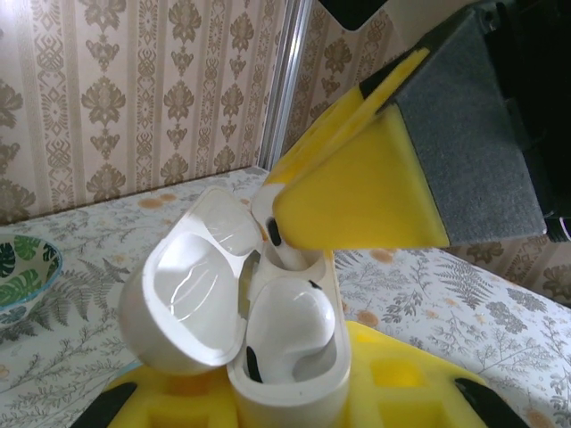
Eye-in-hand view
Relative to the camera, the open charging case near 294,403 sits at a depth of 5 centimeters.
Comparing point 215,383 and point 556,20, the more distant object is point 556,20.
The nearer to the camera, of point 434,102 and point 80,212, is point 434,102.
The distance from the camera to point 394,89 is 8 centimeters.
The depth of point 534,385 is 41 centimeters.
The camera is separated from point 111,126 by 55 centimeters.
